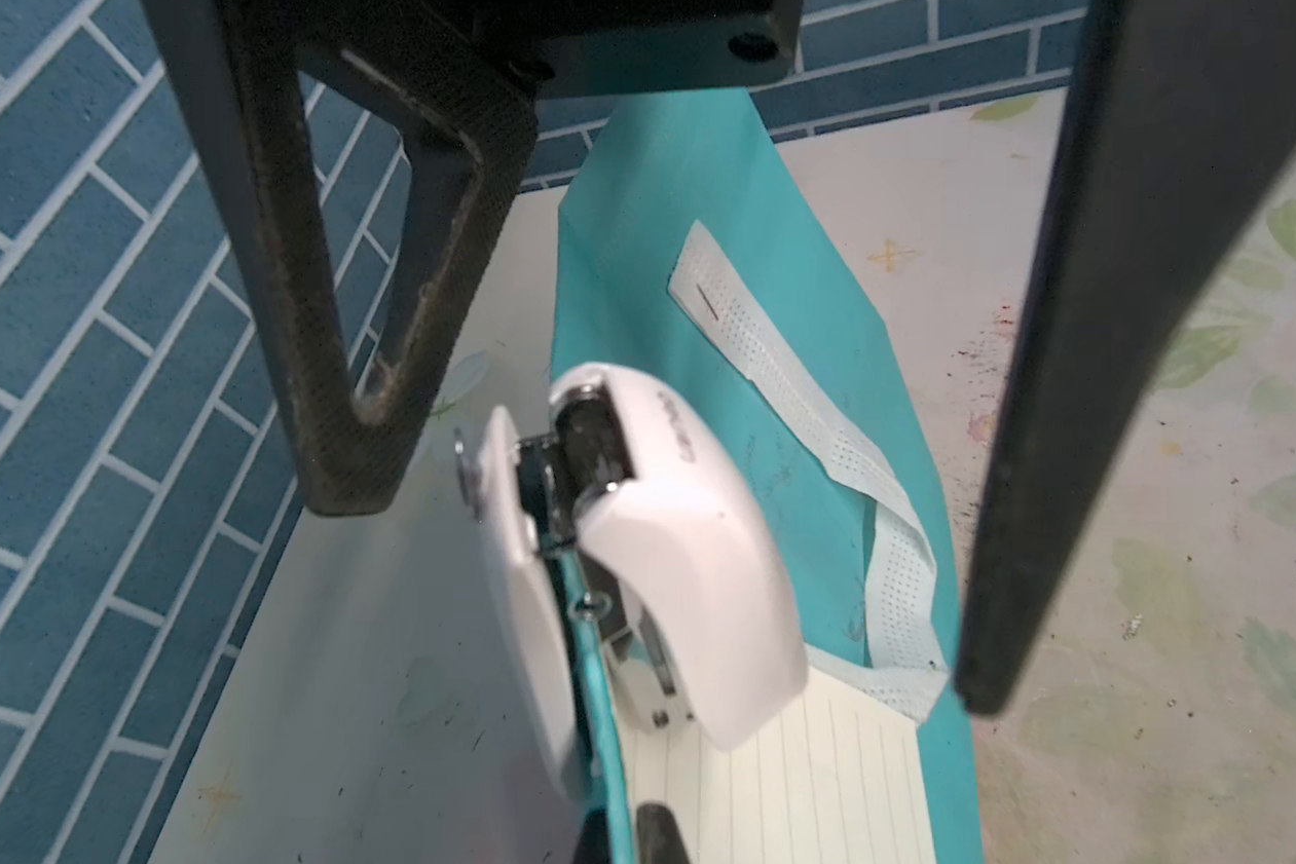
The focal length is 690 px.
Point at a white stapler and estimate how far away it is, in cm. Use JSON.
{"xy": [626, 493], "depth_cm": 8.3}
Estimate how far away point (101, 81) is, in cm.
38.7
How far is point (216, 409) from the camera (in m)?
0.45
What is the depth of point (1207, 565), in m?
0.28
